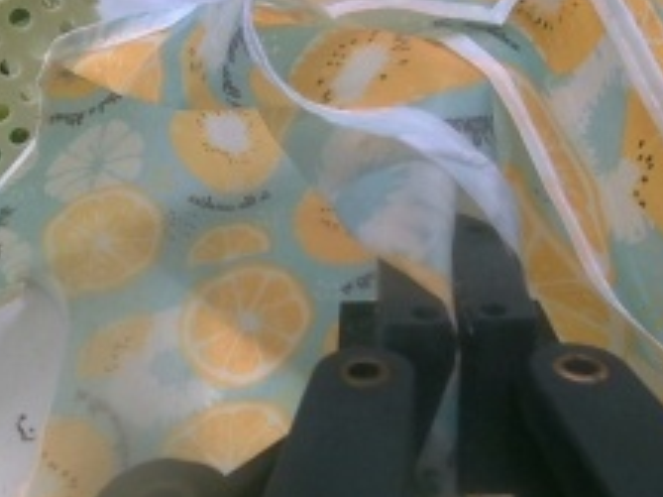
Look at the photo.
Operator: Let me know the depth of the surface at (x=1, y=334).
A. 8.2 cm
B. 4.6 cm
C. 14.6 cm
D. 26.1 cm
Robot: D
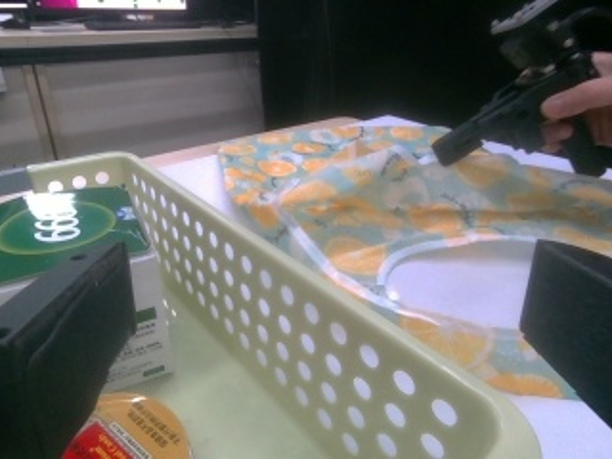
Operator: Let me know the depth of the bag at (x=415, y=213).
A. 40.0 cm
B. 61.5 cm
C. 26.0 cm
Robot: A
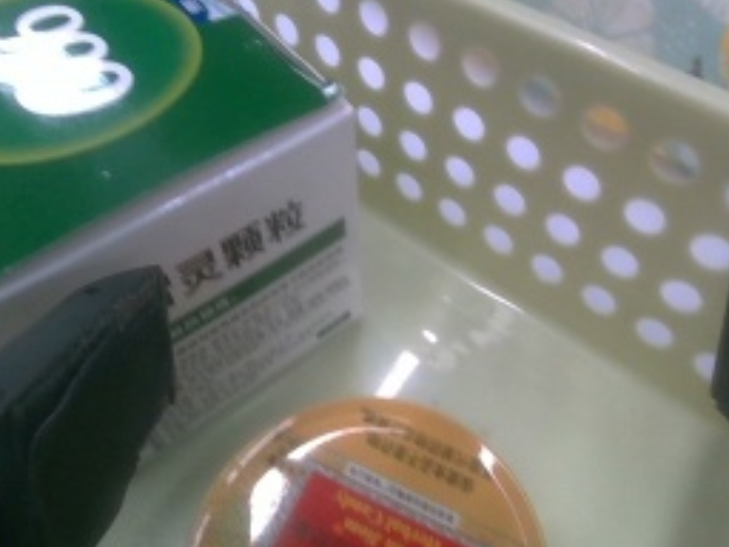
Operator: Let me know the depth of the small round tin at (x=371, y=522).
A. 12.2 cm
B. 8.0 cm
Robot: A
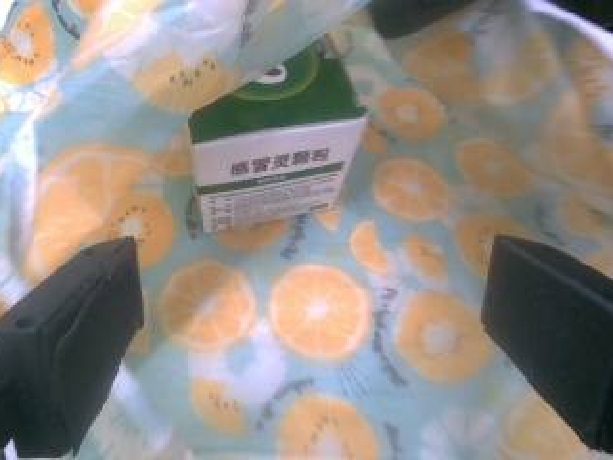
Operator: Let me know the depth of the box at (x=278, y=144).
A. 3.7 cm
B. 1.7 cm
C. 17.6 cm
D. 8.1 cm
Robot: C
